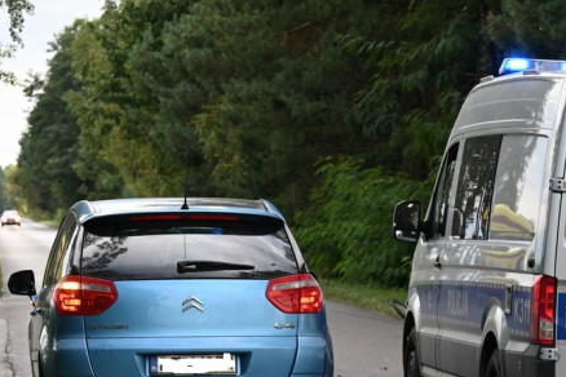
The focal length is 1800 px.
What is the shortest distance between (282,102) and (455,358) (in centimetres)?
3830

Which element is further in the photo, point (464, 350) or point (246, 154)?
point (246, 154)

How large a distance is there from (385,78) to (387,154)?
260 centimetres

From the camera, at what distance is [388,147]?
148 ft

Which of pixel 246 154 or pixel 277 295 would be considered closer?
pixel 277 295

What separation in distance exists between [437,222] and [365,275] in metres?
24.8

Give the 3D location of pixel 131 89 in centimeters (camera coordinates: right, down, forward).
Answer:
(-642, -418, 7623)

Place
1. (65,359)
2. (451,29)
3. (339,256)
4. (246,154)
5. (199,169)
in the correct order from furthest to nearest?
(199,169) > (246,154) > (339,256) > (451,29) > (65,359)

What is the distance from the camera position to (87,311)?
447 inches

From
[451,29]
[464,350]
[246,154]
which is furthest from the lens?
[246,154]

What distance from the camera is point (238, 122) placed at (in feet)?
178

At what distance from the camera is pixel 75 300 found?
1139 cm

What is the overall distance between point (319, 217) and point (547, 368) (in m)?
37.3

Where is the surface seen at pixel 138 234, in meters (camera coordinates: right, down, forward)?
(-0.93, 0.30, 11.66)

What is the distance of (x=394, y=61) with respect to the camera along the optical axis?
1622 inches

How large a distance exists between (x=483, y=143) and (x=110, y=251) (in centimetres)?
332

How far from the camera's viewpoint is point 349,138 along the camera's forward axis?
5056cm

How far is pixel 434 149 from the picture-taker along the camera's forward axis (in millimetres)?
36913

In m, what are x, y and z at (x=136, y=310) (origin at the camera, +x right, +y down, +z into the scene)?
(-0.93, 0.77, 11.35)

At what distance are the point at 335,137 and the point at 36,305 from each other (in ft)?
124

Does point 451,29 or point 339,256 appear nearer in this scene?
point 451,29

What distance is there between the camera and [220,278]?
11493 millimetres

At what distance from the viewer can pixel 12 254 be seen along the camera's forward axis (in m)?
61.7
